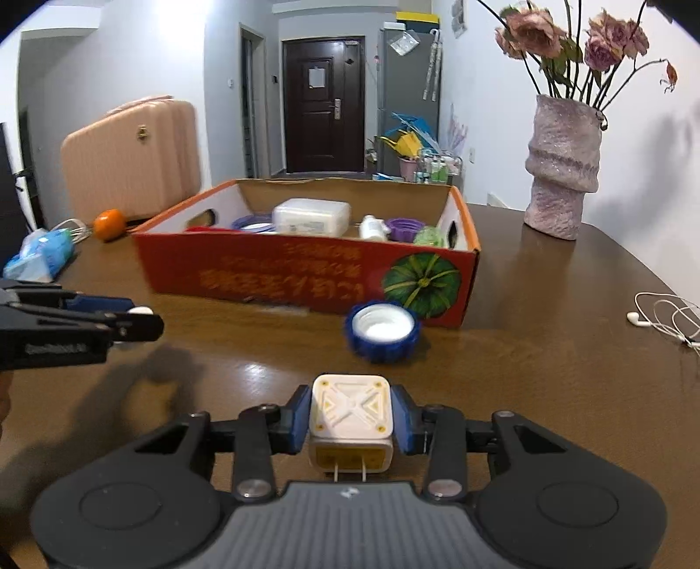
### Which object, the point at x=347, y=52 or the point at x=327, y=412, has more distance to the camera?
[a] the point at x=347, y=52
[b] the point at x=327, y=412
[a] the point at x=347, y=52

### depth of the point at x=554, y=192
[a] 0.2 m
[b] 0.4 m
[b] 0.4 m

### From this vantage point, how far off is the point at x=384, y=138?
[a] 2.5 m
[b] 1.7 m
[a] 2.5 m

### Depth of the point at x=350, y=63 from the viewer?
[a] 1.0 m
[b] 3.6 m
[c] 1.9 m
[b] 3.6 m

